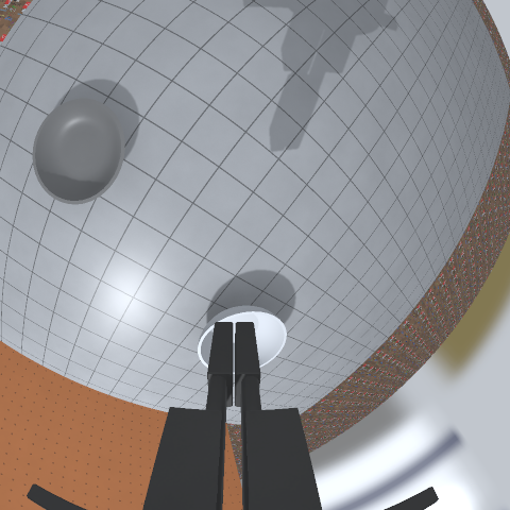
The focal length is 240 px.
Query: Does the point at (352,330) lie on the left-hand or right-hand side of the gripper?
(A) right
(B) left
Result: A
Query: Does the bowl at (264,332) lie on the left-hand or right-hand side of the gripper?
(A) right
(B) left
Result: A
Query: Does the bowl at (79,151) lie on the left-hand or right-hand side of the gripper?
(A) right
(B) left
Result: B
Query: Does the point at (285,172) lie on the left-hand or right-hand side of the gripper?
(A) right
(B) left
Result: A
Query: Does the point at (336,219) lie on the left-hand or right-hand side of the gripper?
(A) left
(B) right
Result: B
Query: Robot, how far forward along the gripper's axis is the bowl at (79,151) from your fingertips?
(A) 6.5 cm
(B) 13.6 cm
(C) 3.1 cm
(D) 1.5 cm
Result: A
